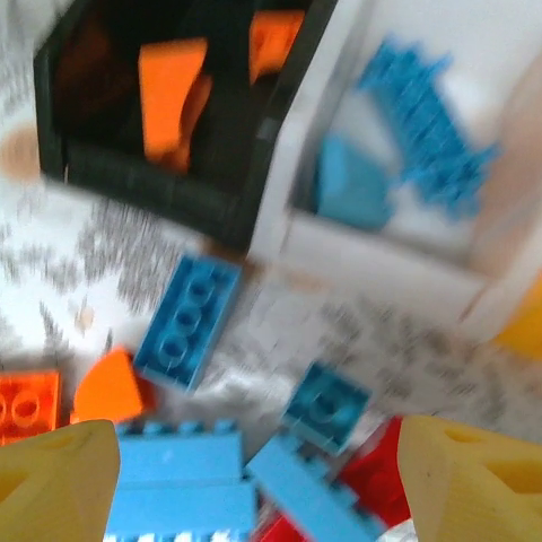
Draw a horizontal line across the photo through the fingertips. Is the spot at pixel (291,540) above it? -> nope
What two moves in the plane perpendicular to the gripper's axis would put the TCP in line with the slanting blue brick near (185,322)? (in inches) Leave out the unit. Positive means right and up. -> (-1.3, -1.7)
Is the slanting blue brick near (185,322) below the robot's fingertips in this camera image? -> nope
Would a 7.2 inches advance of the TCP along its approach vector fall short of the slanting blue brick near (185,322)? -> nope
